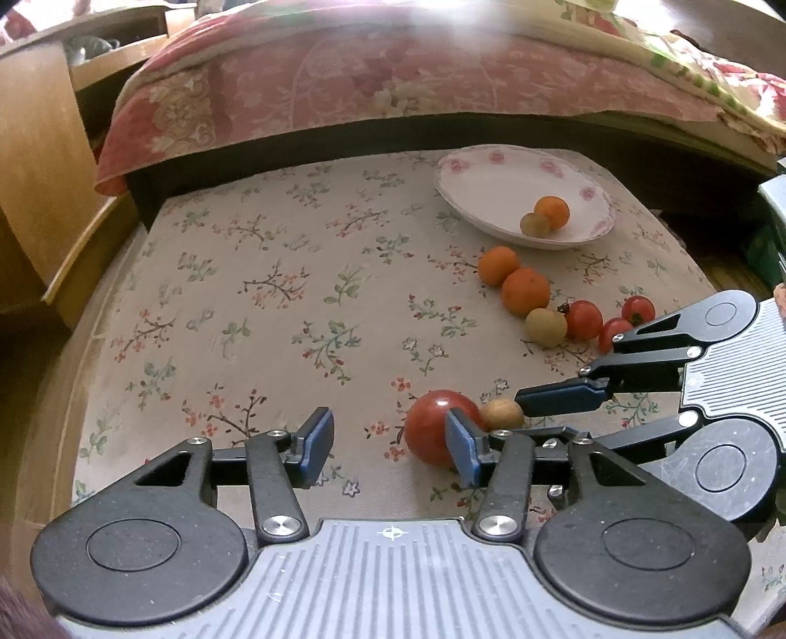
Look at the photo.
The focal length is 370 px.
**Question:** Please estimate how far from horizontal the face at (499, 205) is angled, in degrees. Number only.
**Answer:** 3

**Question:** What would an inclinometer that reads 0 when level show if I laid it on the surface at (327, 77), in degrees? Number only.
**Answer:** 72

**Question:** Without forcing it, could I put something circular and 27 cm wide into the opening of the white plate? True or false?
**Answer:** False

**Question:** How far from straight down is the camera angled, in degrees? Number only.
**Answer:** 40

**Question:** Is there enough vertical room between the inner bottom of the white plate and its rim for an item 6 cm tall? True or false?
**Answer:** False

